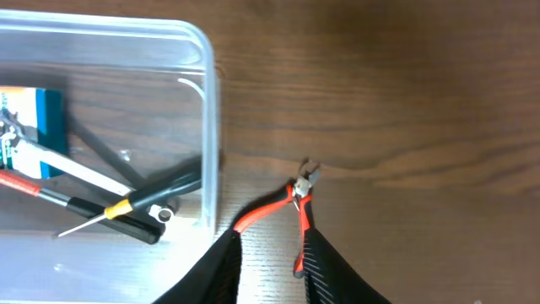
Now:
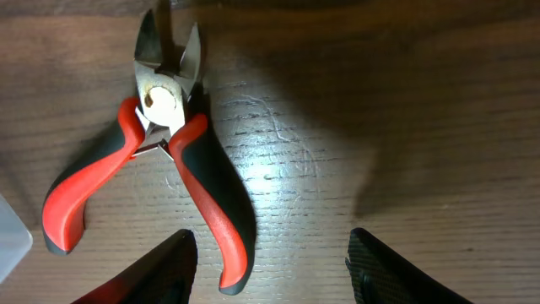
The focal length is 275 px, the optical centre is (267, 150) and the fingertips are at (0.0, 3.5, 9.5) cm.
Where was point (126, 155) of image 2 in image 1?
[285, 202]
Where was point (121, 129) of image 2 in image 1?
[286, 192]
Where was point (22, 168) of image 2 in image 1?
[226, 205]
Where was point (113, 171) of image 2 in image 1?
[279, 207]
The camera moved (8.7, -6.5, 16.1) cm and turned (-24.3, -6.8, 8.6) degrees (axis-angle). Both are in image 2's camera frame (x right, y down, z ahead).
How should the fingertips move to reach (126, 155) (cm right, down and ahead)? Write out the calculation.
Same point in image 1: (285, 202)
Lens distortion: small
Without the rotation = (285, 202) rotated by (24.3, 6.8, -8.6) degrees = (318, 78)
Disparity in x = 318 - 126 = 192 px
Pixels from centre = 318 - 267 = 51 px
Depth = (focal length · move right - pixels from centre · move ahead) / disparity = (275 · 8.7 - 51 · 16.1) / 192 = (2392.5 - 821.1) / 192 = 1571.4 / 192 = 8.2 cm
Right of the camera = (x - centre x) · depth / focal length = (126 - 267) · 8.2 / 275 = -4.2 cm
Down from the camera = (y - centre y) · depth / focal length = (155 - 150) · 8.2 / 275 = 0.1 cm
Offset = (right, down, depth) - fingertips = (-4.2, 0.1, 8.2) - (0.0, 3.5, 9.5) = (-4.2, -3.4, -1.3) cm
Would the fingertips close on that exact spot? no
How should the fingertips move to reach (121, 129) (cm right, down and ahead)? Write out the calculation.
Same point in image 1: (286, 192)
Lens distortion: small
Without the rotation = (286, 192) rotated by (24.3, 6.8, -8.6) degrees = (318, 67)
Disparity in x = 318 - 121 = 197 px
Pixels from centre = 318 - 267 = 51 px
Depth = (focal length · move right - pixels from centre · move ahead) / disparity = (275 · 8.7 - 51 · 16.1) / 197 = (2392.5 - 821.1) / 197 = 1571.4 / 197 = 8.0 cm
Right of the camera = (x - centre x) · depth / focal length = (121 - 267) · 8.0 / 275 = -4.2 cm
Down from the camera = (y - centre y) · depth / focal length = (129 - 150) · 8.0 / 275 = -0.6 cm
Offset = (right, down, depth) - fingertips = (-4.2, -0.6, 8.0) - (0.0, 3.5, 9.5) = (-4.2, -4.1, -1.5) cm
Would the fingertips close on that exact spot? no
